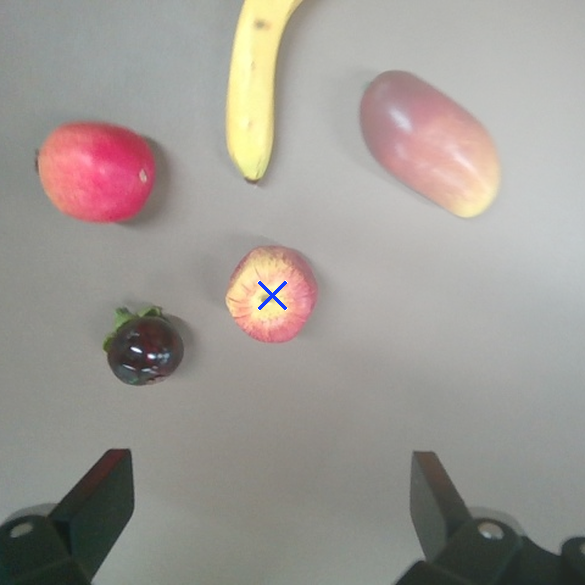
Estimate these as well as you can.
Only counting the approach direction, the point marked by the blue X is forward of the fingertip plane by 0.186 m.
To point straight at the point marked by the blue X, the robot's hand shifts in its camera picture up.
